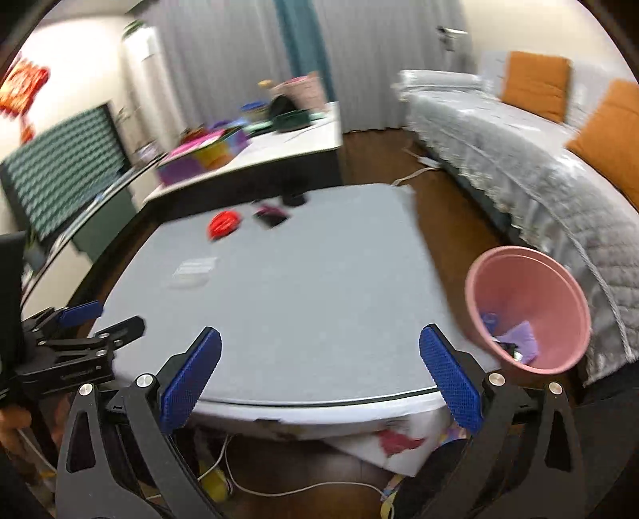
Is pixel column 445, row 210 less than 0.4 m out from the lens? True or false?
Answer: False
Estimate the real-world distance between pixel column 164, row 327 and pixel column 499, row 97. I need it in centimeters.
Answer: 198.3
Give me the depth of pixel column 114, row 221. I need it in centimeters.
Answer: 113.9
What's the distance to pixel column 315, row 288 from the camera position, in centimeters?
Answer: 33.9
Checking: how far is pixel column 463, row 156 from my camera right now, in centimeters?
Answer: 82.1
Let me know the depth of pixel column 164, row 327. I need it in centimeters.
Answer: 33.5
